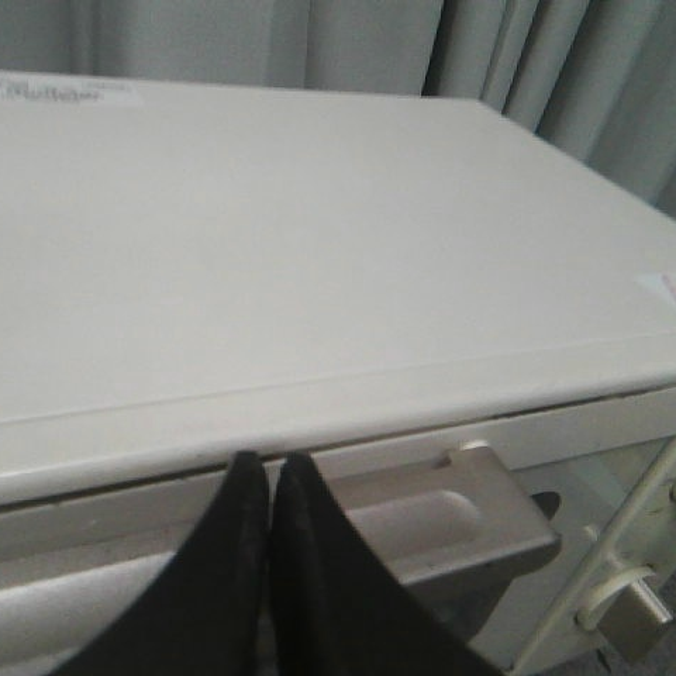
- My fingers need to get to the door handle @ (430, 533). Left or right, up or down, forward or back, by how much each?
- right: 31 millimeters; down: 16 millimeters; forward: 14 millimeters
